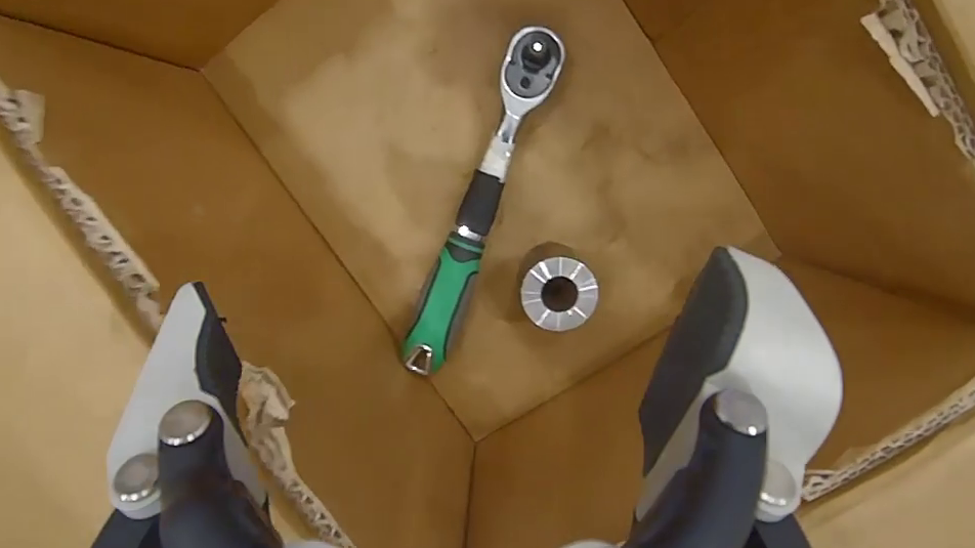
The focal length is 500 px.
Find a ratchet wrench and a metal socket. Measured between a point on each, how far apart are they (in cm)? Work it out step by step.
Ratchet wrench: at (490, 207), depth ≈ 27.8 cm
Metal socket: at (557, 297), depth ≈ 27.3 cm
Difference across the image ≈ 6.2 cm
Depth difference = 27.8 − 27.3 = 0.5 cm
Straight-line distance = √(difference across the image² + depth difference²) = √(6.2² + 0.5²) = 6.2 cm
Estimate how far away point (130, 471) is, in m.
0.077
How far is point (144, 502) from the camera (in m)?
0.074
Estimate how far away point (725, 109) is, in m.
0.236
